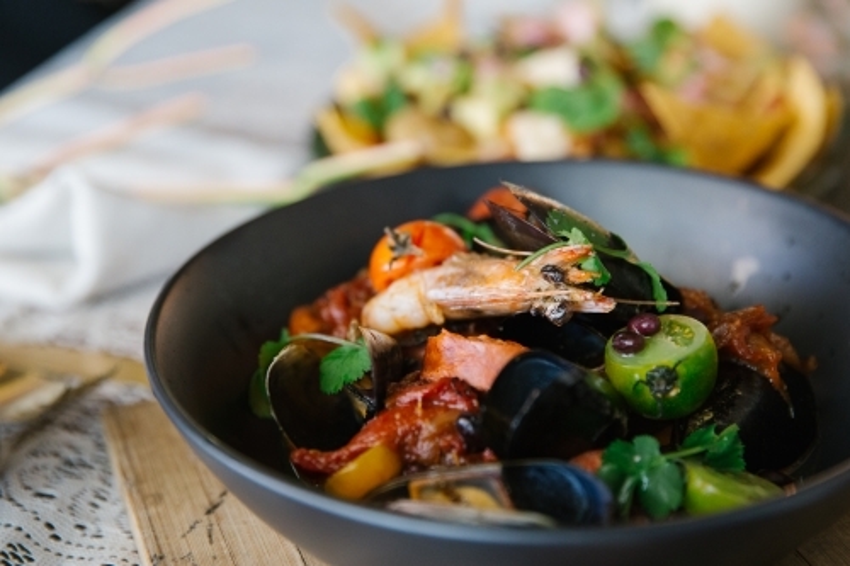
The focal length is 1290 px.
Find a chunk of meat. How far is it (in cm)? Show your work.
Location: (408, 430)
Edges: (294, 464), (478, 407)
Span in the image = √((478 - 294)² + (464 - 407)²) = 193 px
Actual span ≈ 5.6 cm
Distance = focal length × actual span / span in the image = 1290 × 5.6 / 193 = 37.4 cm
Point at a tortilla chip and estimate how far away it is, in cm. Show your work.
Location: (716, 130)
Edges: (641, 94), (770, 143)
Span in the image = √((770 - 641)² + (143 - 94)²) = 138 px
Actual span ≈ 6.6 cm
Distance = focal length × actual span / span in the image = 1290 × 6.6 / 138 = 61.7 cm
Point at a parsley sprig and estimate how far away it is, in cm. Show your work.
Location: (600, 249)
Edges: (546, 226), (665, 289)
Span in the image = √((665 - 546)² + (289 - 226)²) = 135 px
Actual span ≈ 4.1 cm
Distance = focal length × actual span / span in the image = 1290 × 4.1 / 135 = 39.2 cm
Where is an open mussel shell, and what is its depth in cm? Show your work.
Location: (502, 495)
Edges: (371, 493), (611, 497)
Span in the image = √((611 - 371)² + (497 - 493)²) = 240 px
Actual span ≈ 6.1 cm
Distance = focal length × actual span / span in the image = 1290 × 6.1 / 240 = 32.8 cm
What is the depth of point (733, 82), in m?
0.683
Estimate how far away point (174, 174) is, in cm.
70.1
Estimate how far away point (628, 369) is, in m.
0.371
